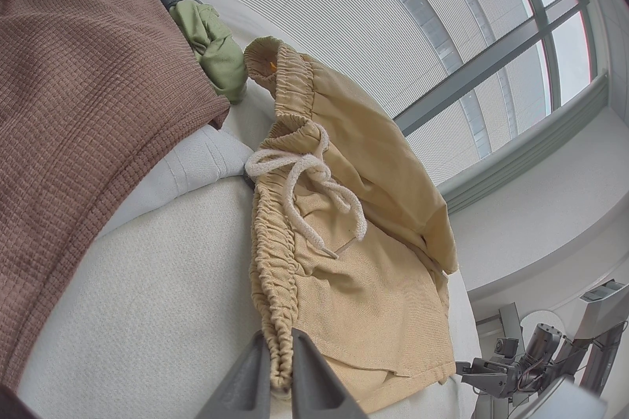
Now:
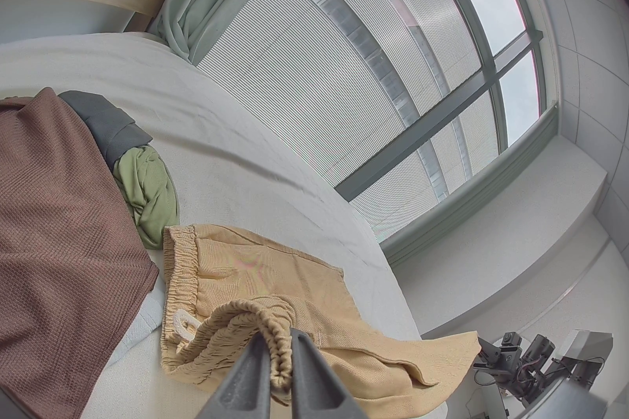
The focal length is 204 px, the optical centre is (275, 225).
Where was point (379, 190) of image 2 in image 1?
[420, 141]
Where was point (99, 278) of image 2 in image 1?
[151, 51]
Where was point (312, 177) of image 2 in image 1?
hidden
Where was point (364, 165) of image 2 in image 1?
[406, 112]
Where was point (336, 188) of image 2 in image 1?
hidden
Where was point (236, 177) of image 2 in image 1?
hidden
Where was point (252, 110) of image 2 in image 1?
[287, 47]
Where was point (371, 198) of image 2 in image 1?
[412, 149]
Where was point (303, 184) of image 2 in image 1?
hidden
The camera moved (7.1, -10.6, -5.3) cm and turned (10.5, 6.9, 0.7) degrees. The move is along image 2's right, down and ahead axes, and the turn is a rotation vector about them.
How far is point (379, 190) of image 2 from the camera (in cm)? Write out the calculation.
Match in image 1: (420, 141)
Lens distortion: too large to triangulate
Depth: about 149.1 cm
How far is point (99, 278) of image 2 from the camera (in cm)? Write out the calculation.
Match in image 1: (151, 51)
Lens distortion: too large to triangulate
Depth: about 12.3 cm
